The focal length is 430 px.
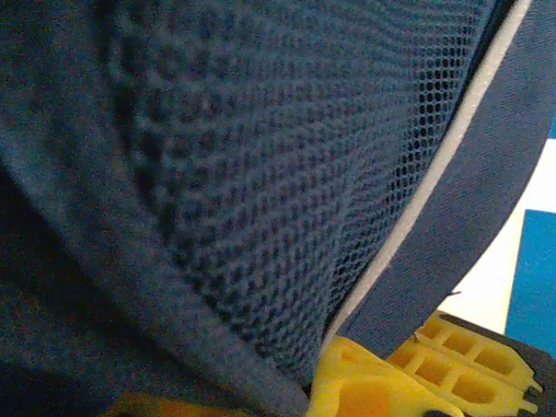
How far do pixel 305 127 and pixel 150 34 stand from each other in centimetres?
2.8

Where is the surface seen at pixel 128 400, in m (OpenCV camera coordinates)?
(-0.023, 0.030, 0.067)

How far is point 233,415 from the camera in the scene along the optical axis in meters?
0.06

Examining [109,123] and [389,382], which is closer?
[109,123]

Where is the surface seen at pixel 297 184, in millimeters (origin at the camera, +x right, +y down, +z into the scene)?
(3, -4, 63)

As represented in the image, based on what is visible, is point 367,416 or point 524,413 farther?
point 524,413

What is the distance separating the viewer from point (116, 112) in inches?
1.61

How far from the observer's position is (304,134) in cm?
6.2

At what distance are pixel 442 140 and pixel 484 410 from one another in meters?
0.07

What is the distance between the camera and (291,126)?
0.06 meters

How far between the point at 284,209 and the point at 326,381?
32mm

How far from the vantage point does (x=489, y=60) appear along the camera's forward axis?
3.73 inches

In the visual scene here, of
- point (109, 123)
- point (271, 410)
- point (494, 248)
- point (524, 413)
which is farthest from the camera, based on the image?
point (494, 248)

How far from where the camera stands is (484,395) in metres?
0.12

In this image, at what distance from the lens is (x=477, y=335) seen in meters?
0.15

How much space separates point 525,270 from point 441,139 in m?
0.63

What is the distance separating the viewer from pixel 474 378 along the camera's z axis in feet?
0.42

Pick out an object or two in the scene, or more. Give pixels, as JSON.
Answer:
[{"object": "mesh panel", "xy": [282, 173]}]
